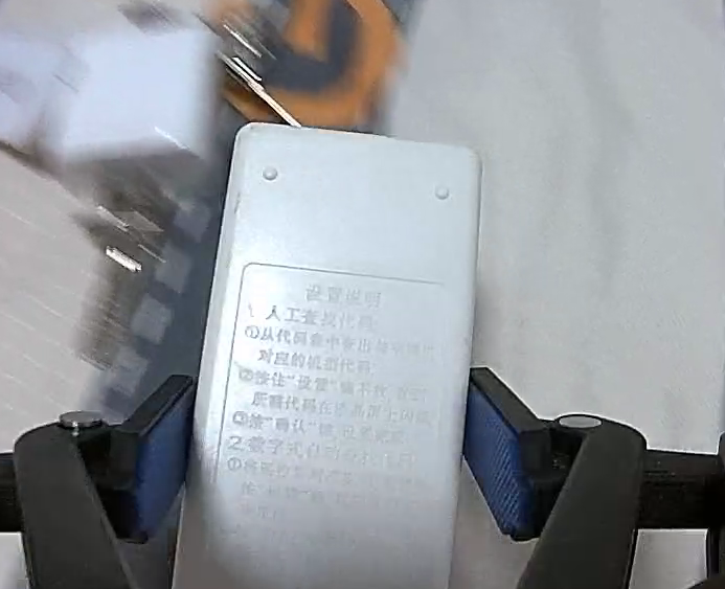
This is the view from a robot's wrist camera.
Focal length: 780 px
Q: Which object, the surface at [271, 57] or the surface at [721, 257], has more distance to the camera? Format: JSON
A: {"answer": "surface at [271, 57]"}
Q: I want to know how far the surface at [354, 285] is from the camera. I need it in m. Format: JSON
A: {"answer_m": 0.138}
Q: Tell which is farther away: the surface at [65, 137] or the surface at [232, 450]. Format: JSON
A: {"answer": "surface at [65, 137]"}
Q: Depth estimate for the surface at [95, 519], please. I need it in m. Format: JSON
A: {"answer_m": 0.075}
Q: Quick one: depth of the surface at [640, 459]? I need it in m. Format: JSON
A: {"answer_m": 0.089}
Q: what's the real distance the surface at [640, 459] to the surface at [271, 57]
I need it in m. Format: JSON
A: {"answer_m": 0.214}
